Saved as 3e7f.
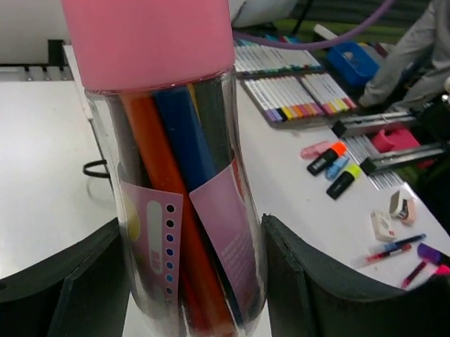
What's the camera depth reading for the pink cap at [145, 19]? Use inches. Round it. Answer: 3
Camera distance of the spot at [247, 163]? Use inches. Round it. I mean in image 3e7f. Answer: 26
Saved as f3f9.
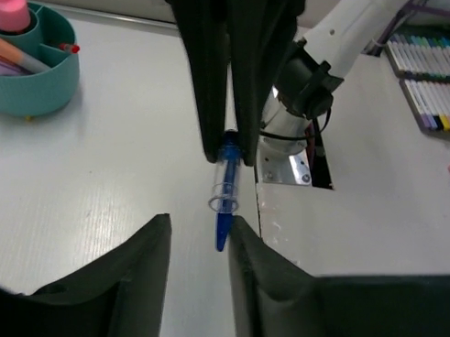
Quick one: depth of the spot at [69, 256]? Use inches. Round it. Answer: 16
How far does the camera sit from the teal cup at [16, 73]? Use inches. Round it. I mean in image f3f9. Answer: 17
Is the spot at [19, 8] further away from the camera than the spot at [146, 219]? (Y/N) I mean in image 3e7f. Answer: Y
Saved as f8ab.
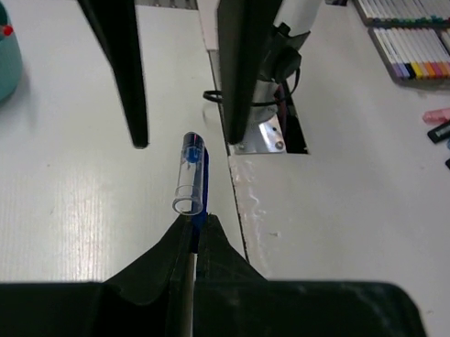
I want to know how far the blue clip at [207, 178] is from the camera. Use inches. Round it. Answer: 6
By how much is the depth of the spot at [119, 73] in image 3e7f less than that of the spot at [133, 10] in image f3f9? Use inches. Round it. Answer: 26
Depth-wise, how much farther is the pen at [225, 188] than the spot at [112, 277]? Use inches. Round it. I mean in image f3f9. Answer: 2
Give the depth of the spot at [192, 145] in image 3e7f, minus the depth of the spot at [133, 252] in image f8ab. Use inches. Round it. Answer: -13
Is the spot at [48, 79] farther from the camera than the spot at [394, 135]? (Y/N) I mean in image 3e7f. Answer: N
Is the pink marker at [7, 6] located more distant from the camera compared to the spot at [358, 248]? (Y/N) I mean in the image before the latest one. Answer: N
